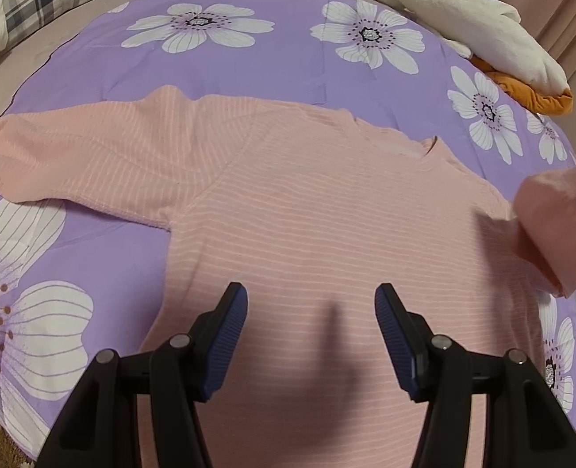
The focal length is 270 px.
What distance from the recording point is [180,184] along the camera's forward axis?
17.6cm

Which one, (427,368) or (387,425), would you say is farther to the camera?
(387,425)

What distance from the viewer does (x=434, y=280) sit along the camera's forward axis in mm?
199

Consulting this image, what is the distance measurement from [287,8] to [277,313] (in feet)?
1.818

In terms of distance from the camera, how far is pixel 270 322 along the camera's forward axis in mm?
153

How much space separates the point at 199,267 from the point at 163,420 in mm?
114

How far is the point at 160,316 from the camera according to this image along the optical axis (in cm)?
13.4

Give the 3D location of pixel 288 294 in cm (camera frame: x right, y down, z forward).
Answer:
(0.0, 3.7, 16.5)

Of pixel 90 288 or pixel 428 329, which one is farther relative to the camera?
pixel 90 288

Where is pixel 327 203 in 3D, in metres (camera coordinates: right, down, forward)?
(0.030, -0.023, 0.206)

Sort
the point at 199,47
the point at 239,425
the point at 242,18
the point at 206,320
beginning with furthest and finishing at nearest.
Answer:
the point at 242,18, the point at 199,47, the point at 239,425, the point at 206,320

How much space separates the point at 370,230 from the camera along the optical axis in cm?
20.5

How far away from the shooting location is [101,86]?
8.42 inches

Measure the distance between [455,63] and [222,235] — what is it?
1.929ft

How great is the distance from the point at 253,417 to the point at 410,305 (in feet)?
0.437

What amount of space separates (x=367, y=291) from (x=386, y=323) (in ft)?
0.267

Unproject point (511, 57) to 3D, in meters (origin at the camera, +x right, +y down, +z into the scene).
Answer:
(0.536, -0.430, 0.381)

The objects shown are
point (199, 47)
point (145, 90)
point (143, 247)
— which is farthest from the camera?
point (199, 47)

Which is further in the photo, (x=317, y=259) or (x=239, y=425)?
(x=317, y=259)

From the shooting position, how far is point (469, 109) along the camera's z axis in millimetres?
390

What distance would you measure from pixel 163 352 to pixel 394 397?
148mm

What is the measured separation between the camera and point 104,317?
129mm

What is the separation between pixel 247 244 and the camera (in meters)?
0.173
